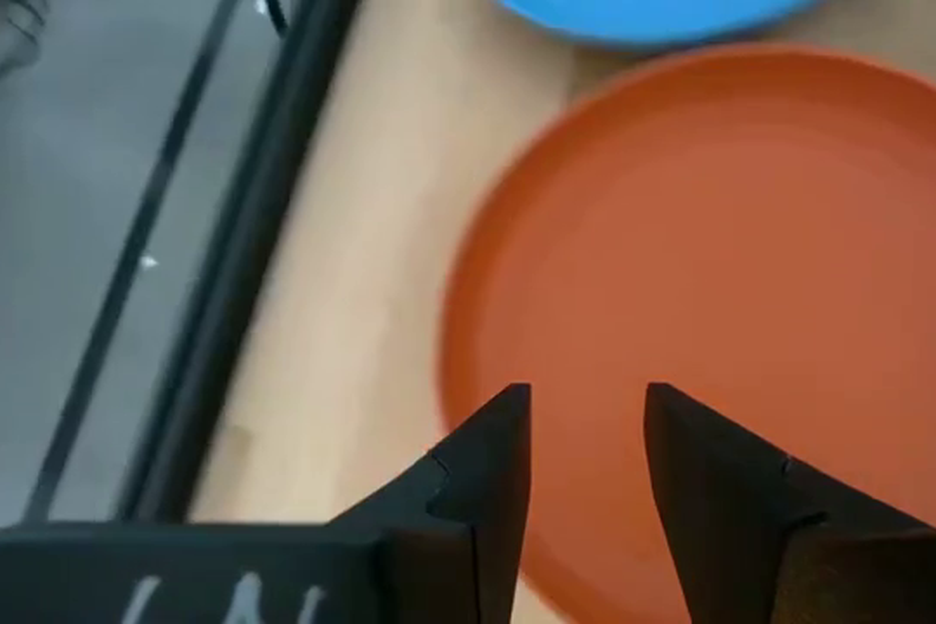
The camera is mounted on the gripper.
Exercise: find the lateral displacement from the fingertips to the blue plate at [683, 32].
right 3.7 centimeters

what is distance of the orange plate at [775, 236] to the camera
~19.3 centimeters

need to line the fingers up with the orange plate at [775, 236], which way, left or right?
right

Along the approach direction, how far must the gripper still advance to reach the blue plate at [683, 32]?
~11.7 centimeters

